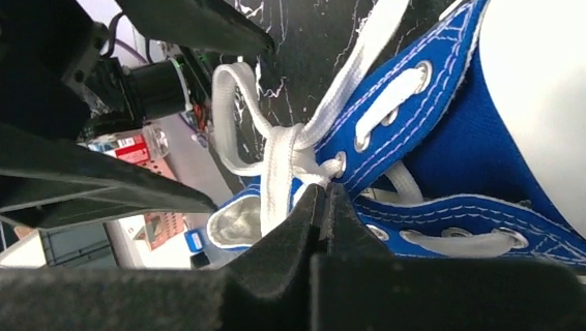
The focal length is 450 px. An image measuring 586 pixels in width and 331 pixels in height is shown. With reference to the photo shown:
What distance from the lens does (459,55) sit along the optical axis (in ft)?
0.338

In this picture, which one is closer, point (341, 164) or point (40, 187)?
point (341, 164)

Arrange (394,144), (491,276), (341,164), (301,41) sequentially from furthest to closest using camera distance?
1. (301,41)
2. (341,164)
3. (394,144)
4. (491,276)

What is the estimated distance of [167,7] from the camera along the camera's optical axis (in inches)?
8.08

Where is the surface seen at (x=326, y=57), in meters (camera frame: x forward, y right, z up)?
(0.246, 0.019, 0.060)

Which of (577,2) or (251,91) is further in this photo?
(251,91)

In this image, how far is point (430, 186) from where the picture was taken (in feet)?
0.448

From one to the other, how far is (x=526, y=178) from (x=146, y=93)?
18.01 inches

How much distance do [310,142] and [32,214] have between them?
4.64 inches

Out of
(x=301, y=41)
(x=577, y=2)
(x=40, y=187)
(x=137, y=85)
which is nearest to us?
(x=577, y=2)

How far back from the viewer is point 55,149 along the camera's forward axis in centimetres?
16.1

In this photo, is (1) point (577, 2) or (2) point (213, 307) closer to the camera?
(2) point (213, 307)

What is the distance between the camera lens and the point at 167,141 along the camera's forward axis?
0.853 metres

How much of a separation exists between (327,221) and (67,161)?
0.330 ft

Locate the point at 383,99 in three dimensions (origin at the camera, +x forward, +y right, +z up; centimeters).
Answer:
(13.1, 2.7, 2.0)

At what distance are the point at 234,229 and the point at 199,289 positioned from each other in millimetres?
214

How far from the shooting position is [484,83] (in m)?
0.101

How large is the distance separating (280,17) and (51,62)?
13.3 cm

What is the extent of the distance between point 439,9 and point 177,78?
1.298 ft

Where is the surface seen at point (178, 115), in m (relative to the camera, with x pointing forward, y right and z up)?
(0.668, -0.162, 0.073)

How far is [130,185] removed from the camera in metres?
0.169

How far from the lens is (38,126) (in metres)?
0.197

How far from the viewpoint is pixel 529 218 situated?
4.08 inches
